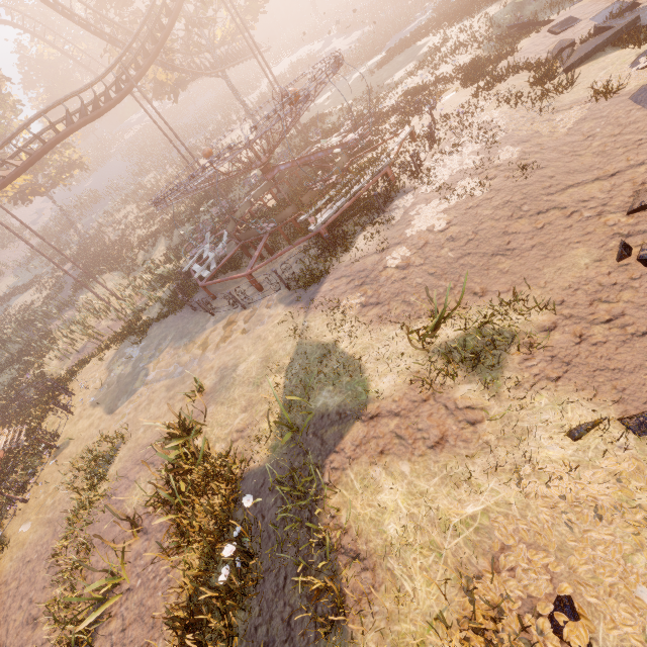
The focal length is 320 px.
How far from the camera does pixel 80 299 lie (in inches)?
1094

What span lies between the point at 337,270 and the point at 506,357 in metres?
5.42

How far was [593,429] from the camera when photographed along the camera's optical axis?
13.4 ft

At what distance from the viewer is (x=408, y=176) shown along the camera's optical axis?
420 inches

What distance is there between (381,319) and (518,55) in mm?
15365

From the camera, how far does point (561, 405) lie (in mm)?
4488

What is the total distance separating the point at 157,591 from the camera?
5.71 m

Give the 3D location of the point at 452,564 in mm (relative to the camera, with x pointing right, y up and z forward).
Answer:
(1507, -2820, 3783)

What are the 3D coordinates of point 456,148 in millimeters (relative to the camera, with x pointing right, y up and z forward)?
(4366, 5761, 10625)

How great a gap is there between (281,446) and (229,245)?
47.6ft

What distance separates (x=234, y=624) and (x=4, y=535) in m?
10.4

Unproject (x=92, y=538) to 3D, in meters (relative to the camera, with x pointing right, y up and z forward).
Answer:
(-5.46, -5.07, 7.64)

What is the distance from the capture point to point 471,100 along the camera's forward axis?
12680 mm

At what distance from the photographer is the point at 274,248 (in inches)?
544

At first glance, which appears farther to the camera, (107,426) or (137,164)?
(137,164)

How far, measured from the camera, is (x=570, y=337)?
16.5 ft

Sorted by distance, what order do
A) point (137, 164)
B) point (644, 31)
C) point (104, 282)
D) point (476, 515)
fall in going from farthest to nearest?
point (137, 164)
point (104, 282)
point (644, 31)
point (476, 515)

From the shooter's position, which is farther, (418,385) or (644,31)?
(644,31)

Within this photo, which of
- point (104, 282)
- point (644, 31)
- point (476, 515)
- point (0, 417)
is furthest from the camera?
point (104, 282)

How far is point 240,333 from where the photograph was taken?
10805 mm

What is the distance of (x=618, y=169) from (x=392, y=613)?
9002mm

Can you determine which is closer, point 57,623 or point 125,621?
point 125,621

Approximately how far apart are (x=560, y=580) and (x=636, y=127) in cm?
929
